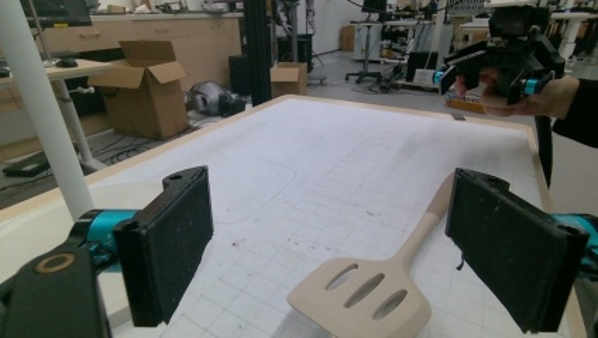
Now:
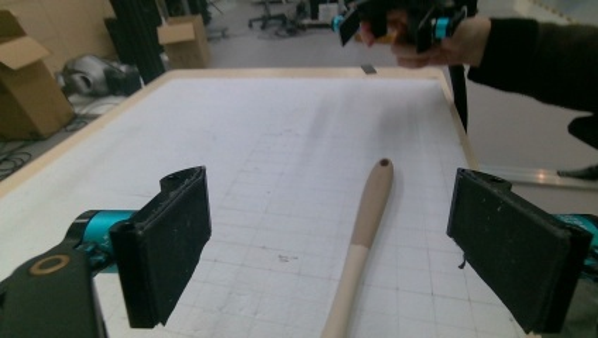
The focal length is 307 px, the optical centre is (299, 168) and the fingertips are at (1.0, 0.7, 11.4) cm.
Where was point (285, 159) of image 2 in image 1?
[378, 160]
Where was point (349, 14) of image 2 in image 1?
[449, 70]
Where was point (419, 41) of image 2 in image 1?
[510, 96]
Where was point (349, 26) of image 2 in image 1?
[448, 78]
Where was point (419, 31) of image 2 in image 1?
[511, 88]
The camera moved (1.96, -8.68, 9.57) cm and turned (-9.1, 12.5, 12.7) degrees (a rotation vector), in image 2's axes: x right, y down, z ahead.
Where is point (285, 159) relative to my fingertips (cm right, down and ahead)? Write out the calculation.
In image 1: (378, 160)
Lens distortion: small
Without the rotation = (378, 160) rotated by (9.1, -12.5, -12.7) degrees = (302, 102)
Disparity in y = 102 - 159 = -57 px
Pixels from centre = 102 - 168 = -66 px
Depth = (focal length * move down - pixels from centre * move ahead) / disparity = (307 * (-8.68) - (-66) * 9.57) / (-57) = (-2664.76 - (-631.62)) / (-57) = -2033.14 / (-57) = 35.7 cm
Right of the camera = (x - centre x) * depth / focal length = (285 - 299) * 35.7 / 307 = -1.6 cm
Down from the camera = (y - centre y) * depth / focal length = (159 - 168) * 35.7 / 307 = -1.0 cm
Offset = (right, down, depth) - fingertips = (-1.6, -1.0, 35.7) - (1.0, 0.7, 11.4) = (-2.6, -1.7, 24.3) cm
Is that point where the fingertips would close? no
